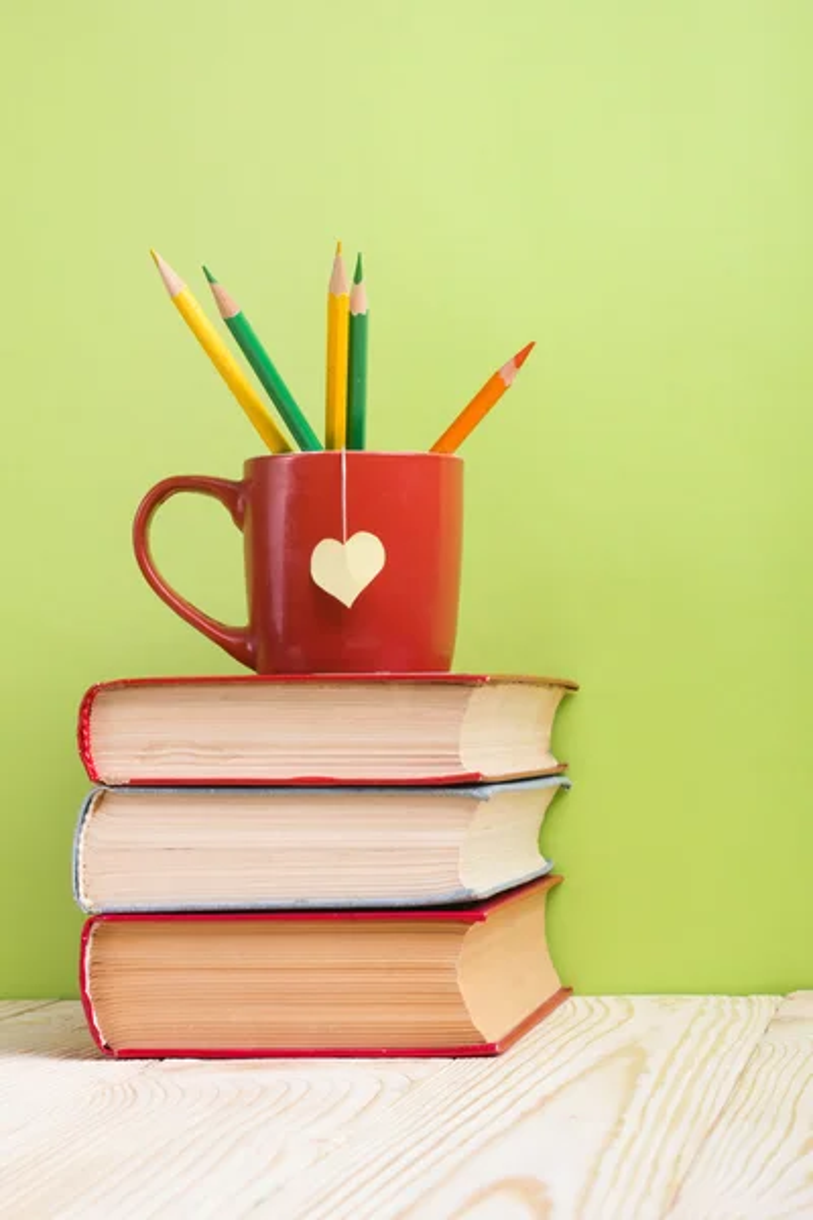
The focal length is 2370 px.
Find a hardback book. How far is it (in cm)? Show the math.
Pixel: (320, 730)
Edge pixels: (80, 735), (551, 726)
Span in the image = √((551 − 80)² + (735 − 726)²) = 471 px
Real span ≈ 17.8 cm
Depth = focal length × real span ÷ span in the image = 2370 × 17.8 ÷ 471 = 89.6 cm
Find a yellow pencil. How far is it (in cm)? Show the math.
Pixel: (338, 356)
Edge pixels: (336, 448), (340, 242)
Span in the image = √((340 − 336)² + (448 − 242)²) = 206 px
Real span ≈ 8.1 cm
Depth = focal length × real span ÷ span in the image = 2370 × 8.1 ÷ 206 = 93.2 cm
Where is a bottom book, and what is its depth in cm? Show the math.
Pixel: (320, 979)
Edge pixels: (84, 991), (555, 970)
Span in the image = √((555 − 84)² + (991 − 970)²) = 471 px
Real span ≈ 17.8 cm
Depth = focal length × real span ÷ span in the image = 2370 × 17.8 ÷ 471 = 89.6 cm
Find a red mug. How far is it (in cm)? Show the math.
Pixel: (340, 515)
Edge pixels: (137, 552), (458, 564)
Span in the image = √((458 − 137)² + (564 − 552)²) = 321 px
Real span ≈ 12.5 cm
Depth = focal length × real span ÷ span in the image = 2370 × 12.5 ÷ 321 = 92.3 cm
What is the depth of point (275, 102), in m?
1.076
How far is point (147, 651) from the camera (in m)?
1.062
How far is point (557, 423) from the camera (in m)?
1.043
